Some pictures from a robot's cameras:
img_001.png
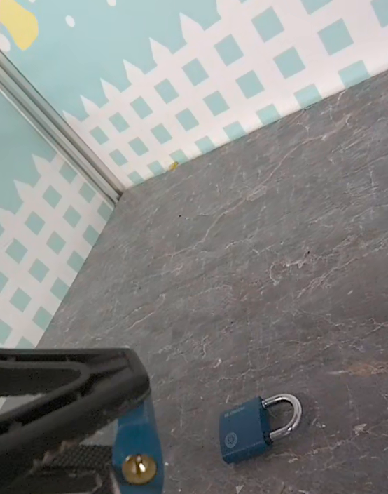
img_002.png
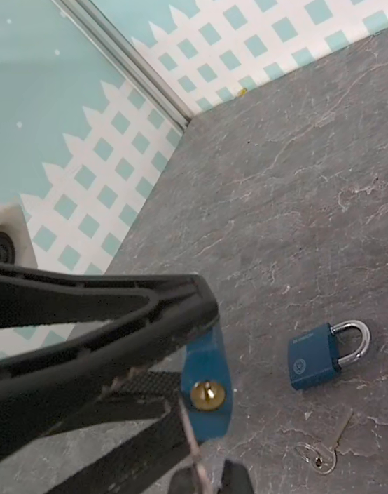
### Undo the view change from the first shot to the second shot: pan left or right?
Right

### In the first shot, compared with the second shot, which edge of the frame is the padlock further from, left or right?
Right

